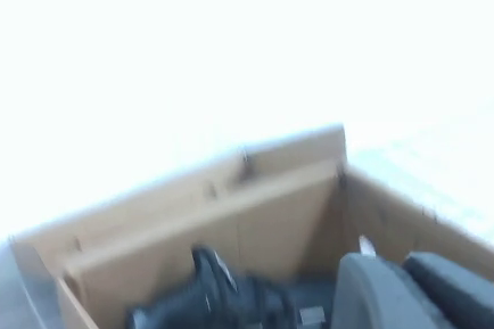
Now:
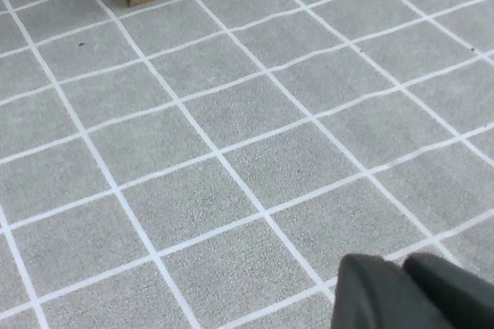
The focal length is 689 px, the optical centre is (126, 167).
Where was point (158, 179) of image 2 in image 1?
out of view
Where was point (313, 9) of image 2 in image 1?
out of view
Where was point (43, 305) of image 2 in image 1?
out of view
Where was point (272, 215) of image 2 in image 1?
out of view
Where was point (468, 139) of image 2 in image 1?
out of view
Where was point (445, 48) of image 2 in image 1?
out of view
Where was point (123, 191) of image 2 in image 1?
out of view
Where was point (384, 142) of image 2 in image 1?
out of view
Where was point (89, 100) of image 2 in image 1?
out of view
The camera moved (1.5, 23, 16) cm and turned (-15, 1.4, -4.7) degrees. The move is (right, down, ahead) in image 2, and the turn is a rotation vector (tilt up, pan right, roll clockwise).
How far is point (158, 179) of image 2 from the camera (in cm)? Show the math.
Same point in image 1: out of view, so can't triangulate
Depth ≈ 29.6 cm
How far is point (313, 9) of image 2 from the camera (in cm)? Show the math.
Same point in image 1: out of view, so can't triangulate
Depth ≈ 37.8 cm
